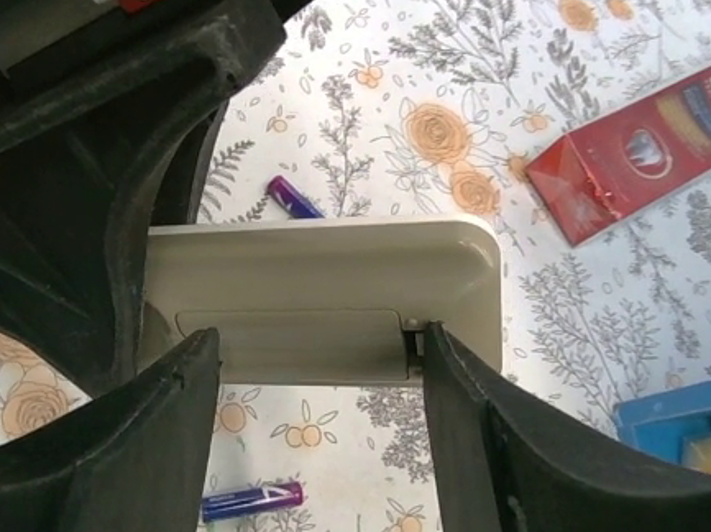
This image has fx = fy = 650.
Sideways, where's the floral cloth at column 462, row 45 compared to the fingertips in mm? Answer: Right 86mm.
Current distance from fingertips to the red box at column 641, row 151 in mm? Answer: 283mm.
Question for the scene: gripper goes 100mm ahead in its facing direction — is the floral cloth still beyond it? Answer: Yes.
